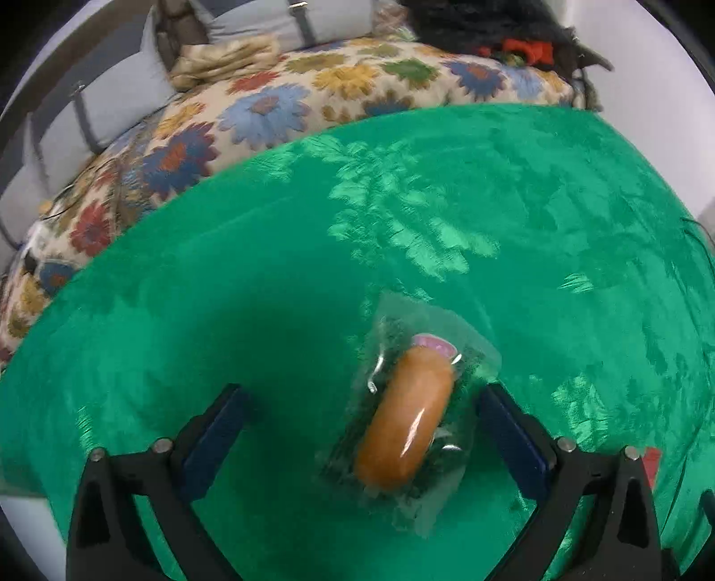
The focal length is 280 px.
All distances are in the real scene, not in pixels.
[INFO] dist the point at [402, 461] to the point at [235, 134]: 50.3 cm
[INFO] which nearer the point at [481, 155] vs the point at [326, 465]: the point at [326, 465]
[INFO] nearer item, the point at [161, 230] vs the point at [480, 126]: the point at [161, 230]
